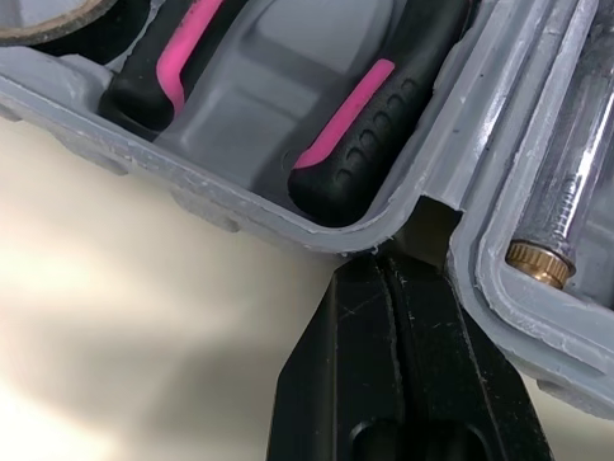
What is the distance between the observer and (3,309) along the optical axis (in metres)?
0.095

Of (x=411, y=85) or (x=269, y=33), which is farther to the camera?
(x=269, y=33)

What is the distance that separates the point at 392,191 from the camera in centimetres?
8.1

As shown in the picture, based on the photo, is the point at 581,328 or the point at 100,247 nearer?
the point at 581,328

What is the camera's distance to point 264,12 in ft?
0.364

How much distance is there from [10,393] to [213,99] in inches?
2.72

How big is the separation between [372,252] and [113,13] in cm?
6.8

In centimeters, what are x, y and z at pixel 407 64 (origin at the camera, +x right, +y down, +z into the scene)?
(1.8, -3.0, 8.9)

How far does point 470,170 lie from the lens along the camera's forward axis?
79 millimetres

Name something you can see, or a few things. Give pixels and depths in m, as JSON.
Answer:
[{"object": "tape roll", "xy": [78, 34], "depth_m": 0.095}]

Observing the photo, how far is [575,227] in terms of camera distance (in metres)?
0.085

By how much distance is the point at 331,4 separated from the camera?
114 millimetres

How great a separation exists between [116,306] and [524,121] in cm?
8.1

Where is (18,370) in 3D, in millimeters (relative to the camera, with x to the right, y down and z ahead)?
(-52, 25, 93)

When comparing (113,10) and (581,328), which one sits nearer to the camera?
(581,328)

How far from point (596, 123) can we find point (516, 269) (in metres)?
0.034

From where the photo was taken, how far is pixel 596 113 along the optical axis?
0.092m

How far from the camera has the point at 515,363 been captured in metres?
0.078
